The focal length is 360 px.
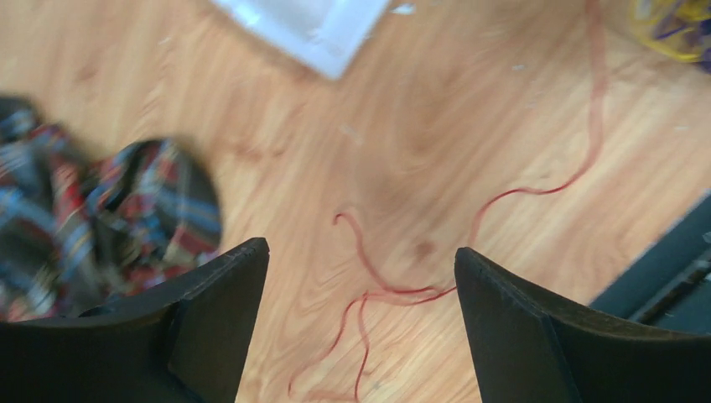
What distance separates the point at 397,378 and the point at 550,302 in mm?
263

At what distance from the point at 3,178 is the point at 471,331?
1.351ft

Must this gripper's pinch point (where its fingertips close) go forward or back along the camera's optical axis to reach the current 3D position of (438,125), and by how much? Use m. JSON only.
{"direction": "forward", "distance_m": 0.109}

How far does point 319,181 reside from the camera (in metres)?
0.295

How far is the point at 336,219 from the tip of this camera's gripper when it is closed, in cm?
15.0

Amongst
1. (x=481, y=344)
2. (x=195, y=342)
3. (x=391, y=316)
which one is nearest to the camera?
(x=195, y=342)

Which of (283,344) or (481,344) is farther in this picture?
(283,344)

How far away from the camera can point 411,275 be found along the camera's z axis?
29.0cm

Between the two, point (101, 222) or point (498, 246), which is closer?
point (498, 246)

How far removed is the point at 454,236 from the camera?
273 millimetres

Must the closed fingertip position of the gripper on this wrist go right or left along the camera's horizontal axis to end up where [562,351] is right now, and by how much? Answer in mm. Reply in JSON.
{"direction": "right", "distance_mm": 39}

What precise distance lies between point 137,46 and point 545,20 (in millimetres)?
327

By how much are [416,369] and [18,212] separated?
14.60 inches

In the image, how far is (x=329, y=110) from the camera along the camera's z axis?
27.9 cm

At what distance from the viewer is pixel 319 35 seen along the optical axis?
0.221 metres

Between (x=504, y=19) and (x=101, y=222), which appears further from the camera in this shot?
(x=101, y=222)

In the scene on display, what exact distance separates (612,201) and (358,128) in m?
0.182

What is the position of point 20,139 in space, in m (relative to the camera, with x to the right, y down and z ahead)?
(-0.327, -0.063, 0.343)

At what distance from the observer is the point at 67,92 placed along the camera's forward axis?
350mm

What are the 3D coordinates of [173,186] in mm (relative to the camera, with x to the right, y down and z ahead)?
(-161, -16, 307)

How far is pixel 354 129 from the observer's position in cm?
27.7

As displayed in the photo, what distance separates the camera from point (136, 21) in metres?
0.310

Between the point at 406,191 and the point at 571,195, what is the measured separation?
11.3cm

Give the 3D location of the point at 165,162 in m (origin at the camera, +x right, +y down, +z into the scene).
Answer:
(-0.164, -0.036, 0.300)

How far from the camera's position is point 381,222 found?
288mm

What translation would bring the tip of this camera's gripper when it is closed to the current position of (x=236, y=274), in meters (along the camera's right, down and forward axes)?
(-0.039, 0.003, -0.036)

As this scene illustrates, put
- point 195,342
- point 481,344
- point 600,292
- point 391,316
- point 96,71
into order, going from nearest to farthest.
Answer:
1. point 195,342
2. point 481,344
3. point 600,292
4. point 391,316
5. point 96,71
